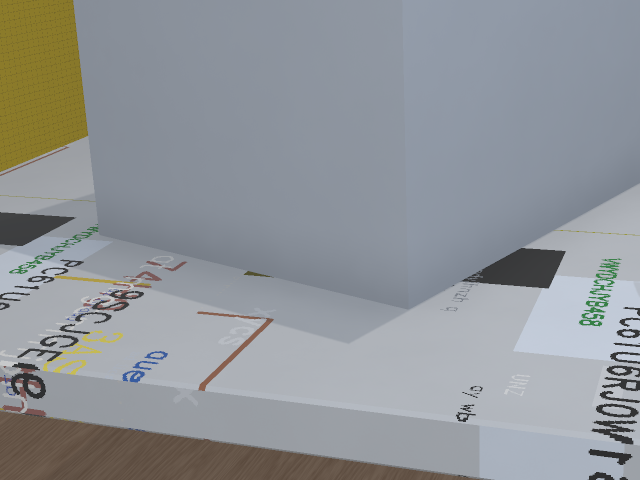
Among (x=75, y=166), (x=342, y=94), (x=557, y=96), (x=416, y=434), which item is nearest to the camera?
(x=416, y=434)

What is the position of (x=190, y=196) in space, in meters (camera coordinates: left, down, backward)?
(0.082, -0.027, -0.690)

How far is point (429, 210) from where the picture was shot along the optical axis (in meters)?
0.602

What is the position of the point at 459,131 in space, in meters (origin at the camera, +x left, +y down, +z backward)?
(-0.078, -0.061, -0.613)

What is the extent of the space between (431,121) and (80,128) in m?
3.136

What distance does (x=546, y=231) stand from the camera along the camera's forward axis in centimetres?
71.7

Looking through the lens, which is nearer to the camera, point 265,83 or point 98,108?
point 265,83

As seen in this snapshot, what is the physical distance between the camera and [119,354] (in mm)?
560

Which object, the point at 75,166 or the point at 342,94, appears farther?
the point at 75,166

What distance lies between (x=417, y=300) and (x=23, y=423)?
140.8cm

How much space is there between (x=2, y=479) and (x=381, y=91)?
4.304ft

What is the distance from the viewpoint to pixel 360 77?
22.82 inches

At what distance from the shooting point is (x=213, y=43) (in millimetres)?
641

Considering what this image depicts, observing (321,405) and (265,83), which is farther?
(265,83)

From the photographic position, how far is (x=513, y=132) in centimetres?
66.1

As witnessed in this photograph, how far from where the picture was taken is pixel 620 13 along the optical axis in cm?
75.1

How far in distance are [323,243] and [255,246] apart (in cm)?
5.5

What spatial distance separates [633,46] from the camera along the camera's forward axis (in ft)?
2.549

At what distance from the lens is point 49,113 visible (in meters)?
3.451

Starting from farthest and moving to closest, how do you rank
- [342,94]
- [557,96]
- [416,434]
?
1. [557,96]
2. [342,94]
3. [416,434]

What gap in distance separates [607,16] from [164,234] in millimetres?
330

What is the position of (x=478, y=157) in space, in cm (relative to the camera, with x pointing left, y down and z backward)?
(-9.2, -4.8, -63.4)

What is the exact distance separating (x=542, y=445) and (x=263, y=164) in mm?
254
